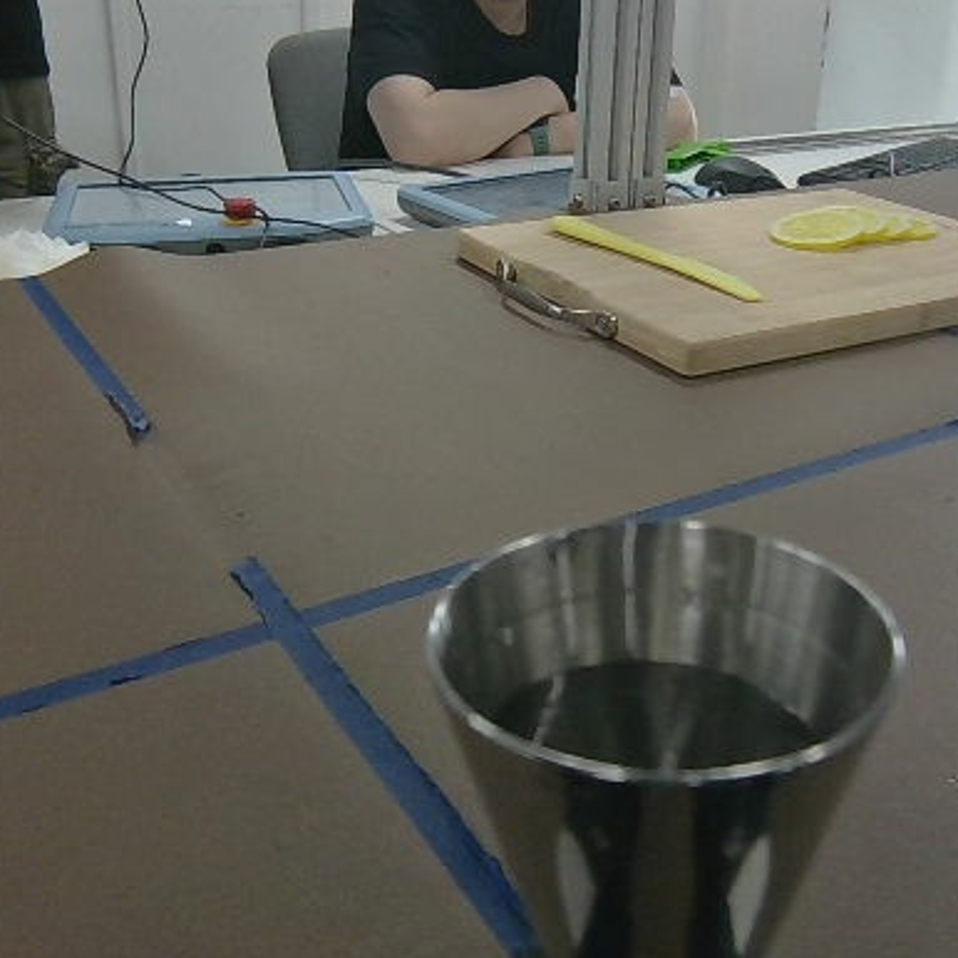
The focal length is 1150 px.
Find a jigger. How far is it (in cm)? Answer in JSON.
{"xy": [666, 693], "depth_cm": 19.6}
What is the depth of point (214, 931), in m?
0.236
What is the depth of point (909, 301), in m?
0.601
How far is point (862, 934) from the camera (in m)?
0.241
